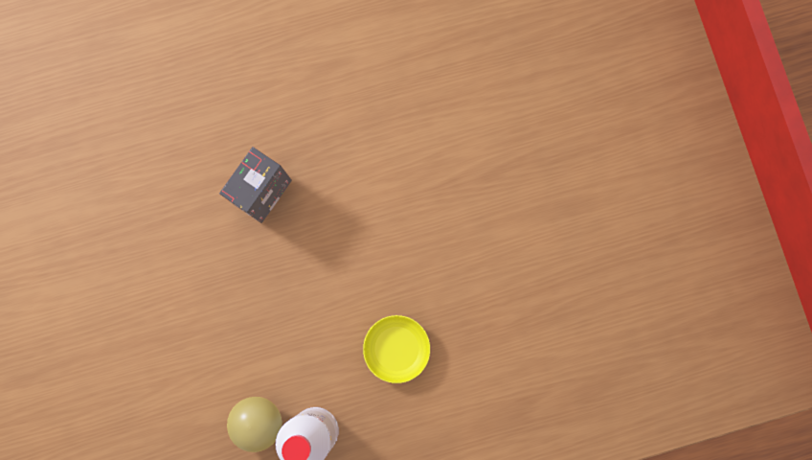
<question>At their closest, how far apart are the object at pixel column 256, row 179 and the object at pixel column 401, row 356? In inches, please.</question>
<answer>7.8 in</answer>
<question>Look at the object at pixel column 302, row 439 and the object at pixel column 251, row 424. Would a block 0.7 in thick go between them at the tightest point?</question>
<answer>no</answer>
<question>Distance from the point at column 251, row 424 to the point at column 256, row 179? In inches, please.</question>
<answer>11.5 in</answer>
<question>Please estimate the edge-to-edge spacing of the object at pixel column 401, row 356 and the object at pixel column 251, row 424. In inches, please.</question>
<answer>4.8 in</answer>
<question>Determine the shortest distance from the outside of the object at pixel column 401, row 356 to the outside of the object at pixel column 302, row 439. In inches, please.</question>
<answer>2.9 in</answer>
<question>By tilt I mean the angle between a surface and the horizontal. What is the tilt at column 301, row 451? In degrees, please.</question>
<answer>0°</answer>
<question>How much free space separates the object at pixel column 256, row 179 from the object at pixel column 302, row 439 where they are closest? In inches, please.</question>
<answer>9.7 in</answer>
